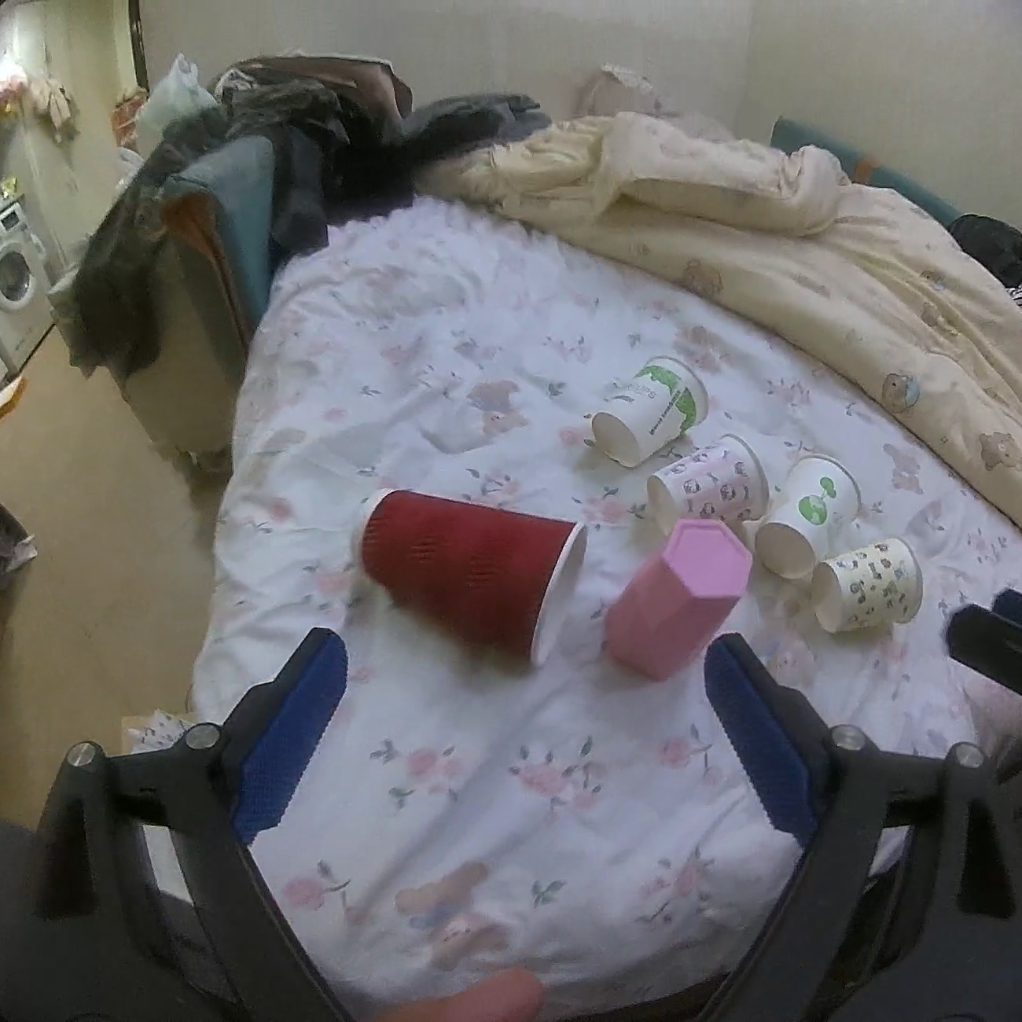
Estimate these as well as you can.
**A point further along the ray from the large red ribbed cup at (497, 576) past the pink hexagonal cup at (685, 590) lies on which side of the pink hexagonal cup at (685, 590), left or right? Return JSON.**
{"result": "right"}

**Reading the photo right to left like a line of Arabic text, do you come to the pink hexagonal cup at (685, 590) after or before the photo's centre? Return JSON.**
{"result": "before"}

